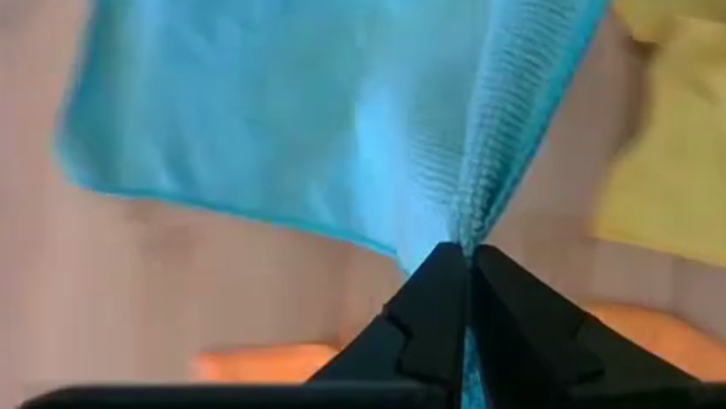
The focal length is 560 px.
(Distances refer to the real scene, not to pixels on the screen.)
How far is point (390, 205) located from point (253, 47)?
117 millimetres

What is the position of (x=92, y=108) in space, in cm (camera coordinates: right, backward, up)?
(-15.2, -32.9, 5.5)

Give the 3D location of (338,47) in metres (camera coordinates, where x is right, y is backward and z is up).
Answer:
(-0.013, -0.309, 0.087)

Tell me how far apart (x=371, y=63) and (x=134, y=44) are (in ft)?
0.45

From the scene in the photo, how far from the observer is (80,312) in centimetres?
33.6

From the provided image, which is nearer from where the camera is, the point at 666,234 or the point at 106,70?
the point at 666,234

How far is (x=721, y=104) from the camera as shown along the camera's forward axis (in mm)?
280

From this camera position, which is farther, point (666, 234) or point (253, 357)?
point (253, 357)

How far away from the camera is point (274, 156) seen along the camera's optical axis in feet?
1.04

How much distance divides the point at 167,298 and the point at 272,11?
172mm

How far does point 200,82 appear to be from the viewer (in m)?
0.32

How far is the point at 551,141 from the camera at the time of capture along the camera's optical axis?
11.86 inches

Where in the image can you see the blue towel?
(466, 227)

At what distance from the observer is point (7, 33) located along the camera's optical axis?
1.090ft

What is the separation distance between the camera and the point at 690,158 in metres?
0.29

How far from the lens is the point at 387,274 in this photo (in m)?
0.32

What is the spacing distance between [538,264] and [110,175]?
24.5cm
